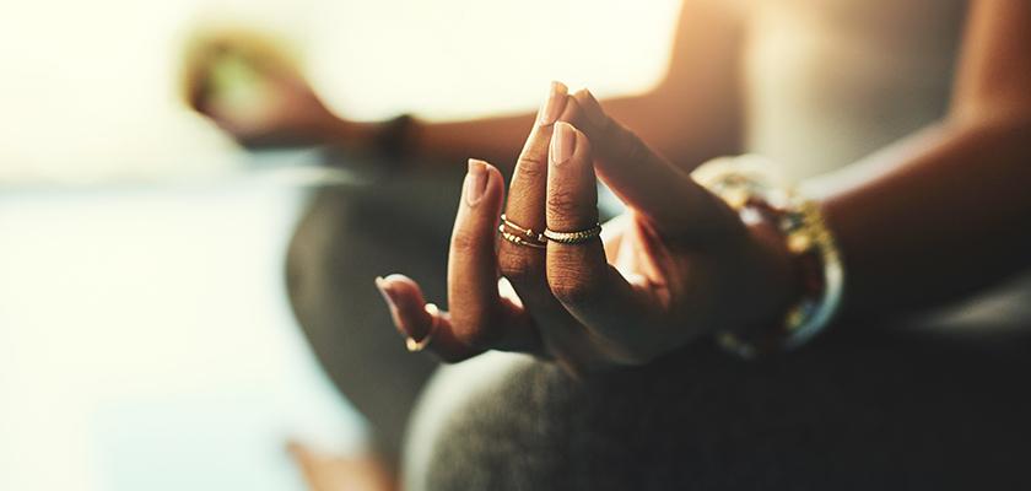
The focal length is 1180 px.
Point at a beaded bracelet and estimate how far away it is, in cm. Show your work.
Position in the image: (799, 238)
Opposite edges: (748, 155), (811, 336)
Apparent span = sqrt((811 - 748)^2 + (336 - 155)^2) = 192 px
Actual span ≈ 7.8 cm
Depth = focal length * actual span / apparent span = 1180 * 7.8 / 192 = 47.9 cm
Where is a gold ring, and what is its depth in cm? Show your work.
Position in the image: (573, 235)
Opposite edges: (545, 237), (600, 232)
Apparent span = sqrt((600 - 545)^2 + (237 - 232)^2) = 55 px
Actual span ≈ 1.6 cm
Depth = focal length * actual span / apparent span = 1180 * 1.6 / 55 = 34.3 cm
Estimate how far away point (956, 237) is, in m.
0.512
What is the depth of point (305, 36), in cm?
62.0
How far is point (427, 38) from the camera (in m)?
0.516
